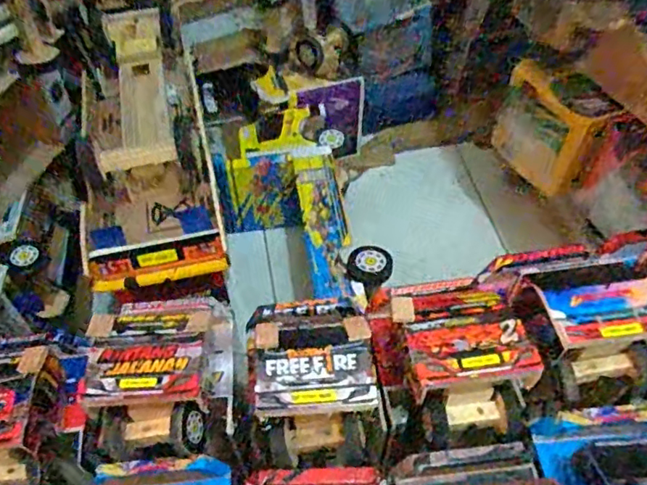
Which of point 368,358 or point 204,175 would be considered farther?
point 204,175

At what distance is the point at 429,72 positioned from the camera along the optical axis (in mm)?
1046

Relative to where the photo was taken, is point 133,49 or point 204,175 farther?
point 133,49

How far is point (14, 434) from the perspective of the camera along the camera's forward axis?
1.357 ft

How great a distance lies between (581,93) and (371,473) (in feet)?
1.874

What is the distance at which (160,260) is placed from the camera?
0.605 m

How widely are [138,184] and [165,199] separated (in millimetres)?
39

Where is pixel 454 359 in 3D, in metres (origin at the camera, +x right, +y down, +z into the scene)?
(0.104, 0.097, 0.449)

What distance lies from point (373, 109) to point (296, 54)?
0.174m

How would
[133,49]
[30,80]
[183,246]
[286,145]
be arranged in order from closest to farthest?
[183,246] < [30,80] < [133,49] < [286,145]

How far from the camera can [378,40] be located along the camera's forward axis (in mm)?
1006

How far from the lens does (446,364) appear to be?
0.443 metres

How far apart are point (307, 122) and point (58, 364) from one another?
0.608 meters

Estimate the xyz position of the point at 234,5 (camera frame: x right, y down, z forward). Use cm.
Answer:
(-15.1, -38.1, 94.4)

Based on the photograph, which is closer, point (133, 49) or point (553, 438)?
point (553, 438)

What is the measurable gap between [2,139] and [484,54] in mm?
789

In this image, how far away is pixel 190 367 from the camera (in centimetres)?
44.2

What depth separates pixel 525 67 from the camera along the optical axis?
0.802 meters

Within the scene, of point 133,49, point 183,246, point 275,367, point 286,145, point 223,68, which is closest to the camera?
point 275,367

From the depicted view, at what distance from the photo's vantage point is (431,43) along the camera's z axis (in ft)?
3.371

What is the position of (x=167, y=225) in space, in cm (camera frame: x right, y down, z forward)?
(-20.0, -1.8, 69.4)

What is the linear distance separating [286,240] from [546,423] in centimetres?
54.0

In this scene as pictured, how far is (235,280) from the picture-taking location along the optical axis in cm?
88.0
